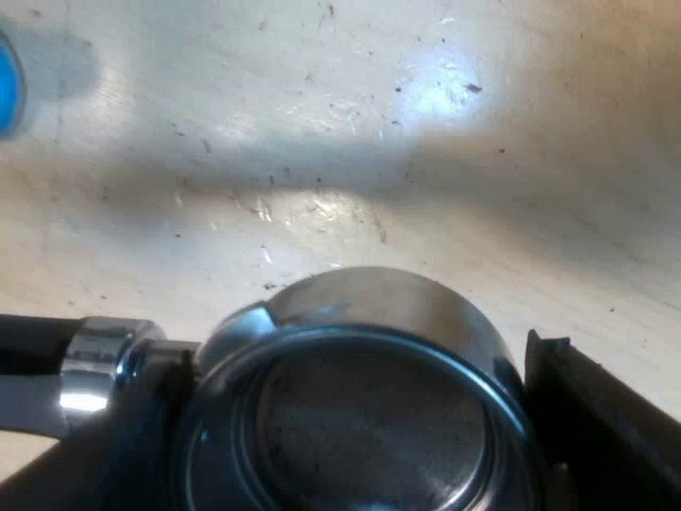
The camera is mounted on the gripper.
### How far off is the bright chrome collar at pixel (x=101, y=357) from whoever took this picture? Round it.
roughly 15 centimetres

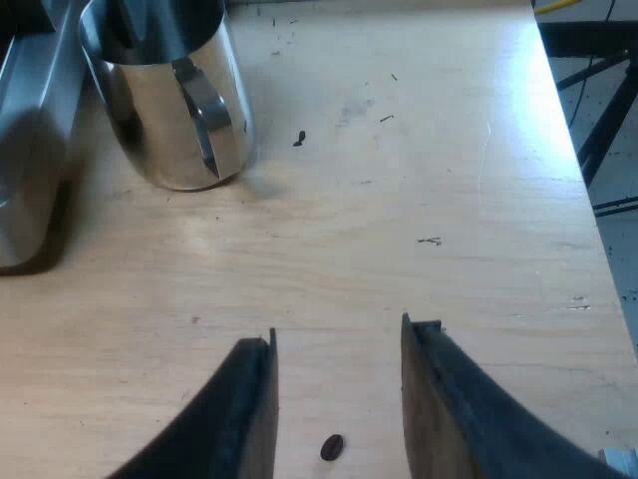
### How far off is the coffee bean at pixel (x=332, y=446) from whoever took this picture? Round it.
roughly 27 centimetres

